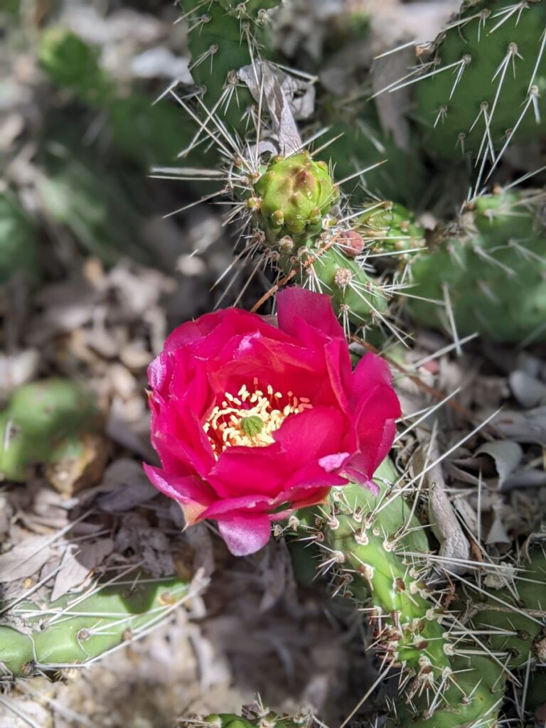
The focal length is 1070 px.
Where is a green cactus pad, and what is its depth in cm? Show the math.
Position in the image: (386, 574)
Opposite edges: (351, 486), (431, 685)
Apparent span = sqrt((431 - 351)^2 + (685 - 486)^2) = 214 px
Real span ≈ 5.8 cm
Depth = focal length * real span / apparent span = 1070 * 5.8 / 214 = 29.0 cm
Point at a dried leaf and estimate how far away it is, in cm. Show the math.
Position in the image: (281, 100)
Opposite edges: (260, 62), (301, 148)
Apparent span = sqrt((301 - 260)^2 + (148 - 62)^2) = 95 px
Real span ≈ 2.9 cm
Depth = focal length * real span / apparent span = 1070 * 2.9 / 95 = 32.7 cm
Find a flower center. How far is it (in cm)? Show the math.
Position in the image: (251, 417)
Opposite edges: (207, 434), (305, 397)
Apparent span = sqrt((305 - 207)^2 + (434 - 397)^2) = 105 px
Real span ≈ 2.9 cm
Depth = focal length * real span / apparent span = 1070 * 2.9 / 105 = 29.6 cm
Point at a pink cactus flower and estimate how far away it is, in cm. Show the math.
Position in the image: (264, 416)
Opposite edges: (151, 480), (373, 355)
Apparent span = sqrt((373 - 151)^2 + (480 - 355)^2) = 255 px
Real span ≈ 6.7 cm
Depth = focal length * real span / apparent span = 1070 * 6.7 / 255 = 28.1 cm
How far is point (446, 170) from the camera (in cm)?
37.5
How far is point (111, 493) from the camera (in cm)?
35.7
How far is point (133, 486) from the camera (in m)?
0.357
